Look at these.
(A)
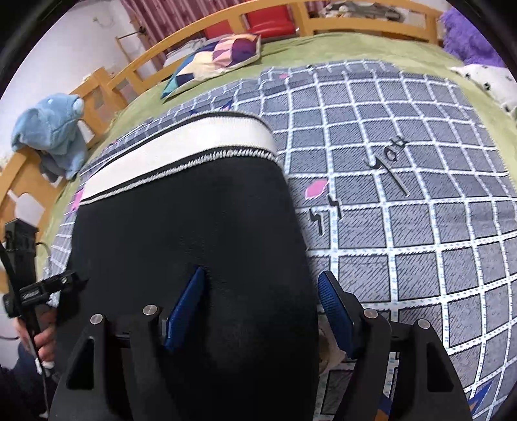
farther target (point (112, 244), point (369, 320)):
Point (112, 244)
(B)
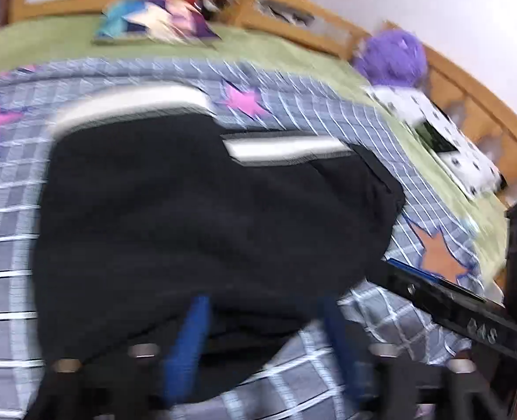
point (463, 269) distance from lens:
39.2 cm
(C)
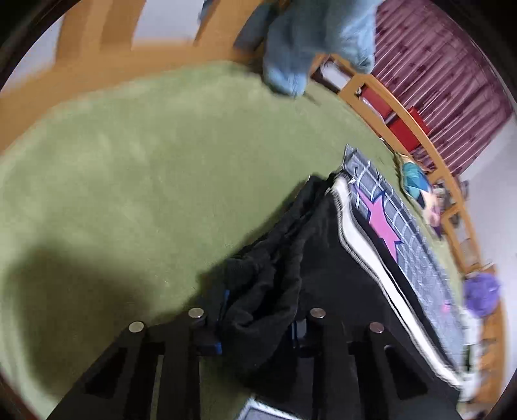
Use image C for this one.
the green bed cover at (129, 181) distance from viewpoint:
11.8 cm
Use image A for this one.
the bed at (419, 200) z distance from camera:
12.7 cm
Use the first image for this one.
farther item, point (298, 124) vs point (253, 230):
Point (298, 124)
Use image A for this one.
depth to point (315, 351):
8.2 cm
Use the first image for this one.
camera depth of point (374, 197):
14.5 cm
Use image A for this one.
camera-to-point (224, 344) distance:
8.3 cm
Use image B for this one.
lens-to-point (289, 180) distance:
32.4 cm
